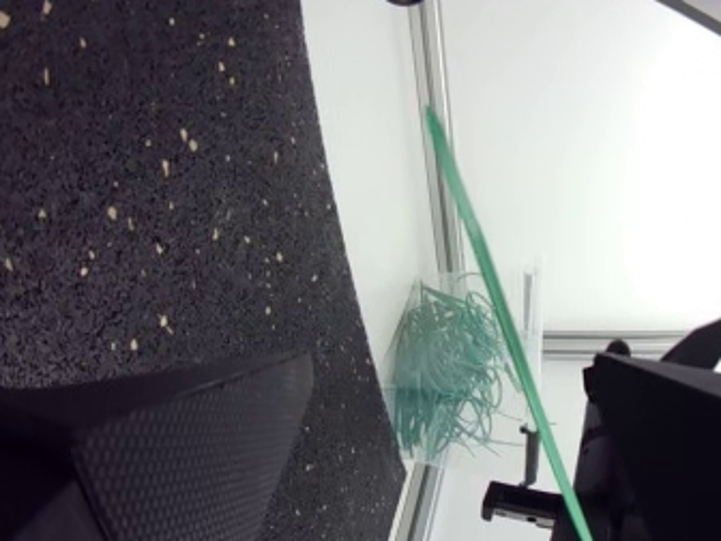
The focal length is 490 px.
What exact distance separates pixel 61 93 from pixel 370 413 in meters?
0.410

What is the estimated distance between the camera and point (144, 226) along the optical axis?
0.202 metres

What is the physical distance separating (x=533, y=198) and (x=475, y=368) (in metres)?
0.357

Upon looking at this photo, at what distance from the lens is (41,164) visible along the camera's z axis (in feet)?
0.481

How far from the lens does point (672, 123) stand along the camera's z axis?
0.593 m

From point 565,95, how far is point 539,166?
0.122 metres

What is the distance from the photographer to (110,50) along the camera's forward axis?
168 mm

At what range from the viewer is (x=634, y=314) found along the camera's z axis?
795 millimetres

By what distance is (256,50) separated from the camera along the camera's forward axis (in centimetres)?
26.8

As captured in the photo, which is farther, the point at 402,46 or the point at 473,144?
the point at 473,144

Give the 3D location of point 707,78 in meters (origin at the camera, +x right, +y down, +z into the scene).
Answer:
(0.492, -0.280, 0.535)

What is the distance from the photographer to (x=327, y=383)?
15.25 inches

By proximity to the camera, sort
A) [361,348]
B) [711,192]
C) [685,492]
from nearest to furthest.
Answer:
[685,492], [361,348], [711,192]

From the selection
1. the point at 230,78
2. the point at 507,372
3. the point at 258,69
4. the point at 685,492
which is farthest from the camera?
the point at 507,372

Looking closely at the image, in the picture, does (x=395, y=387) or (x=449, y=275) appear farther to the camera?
(x=449, y=275)

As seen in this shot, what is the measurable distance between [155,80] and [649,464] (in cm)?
22.7

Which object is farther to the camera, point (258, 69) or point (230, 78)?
point (258, 69)

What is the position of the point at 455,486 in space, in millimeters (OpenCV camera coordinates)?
(136, 341, 704)

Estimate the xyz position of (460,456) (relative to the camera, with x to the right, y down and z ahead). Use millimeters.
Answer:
(114, 228, 557)

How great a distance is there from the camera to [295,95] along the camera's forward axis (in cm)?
31.8

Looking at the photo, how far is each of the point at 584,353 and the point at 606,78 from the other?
0.505 m

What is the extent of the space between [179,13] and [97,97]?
2.62 inches

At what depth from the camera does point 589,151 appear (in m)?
0.667
